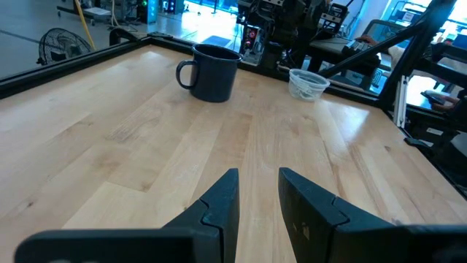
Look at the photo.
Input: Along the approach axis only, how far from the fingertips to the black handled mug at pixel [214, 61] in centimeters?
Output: Approximately 35.3 cm
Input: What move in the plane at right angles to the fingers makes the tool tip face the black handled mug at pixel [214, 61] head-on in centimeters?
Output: Left: 4.9 cm; up: 3.3 cm
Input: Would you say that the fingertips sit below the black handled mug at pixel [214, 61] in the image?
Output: Yes
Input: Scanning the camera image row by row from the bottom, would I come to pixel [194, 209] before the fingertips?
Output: Yes
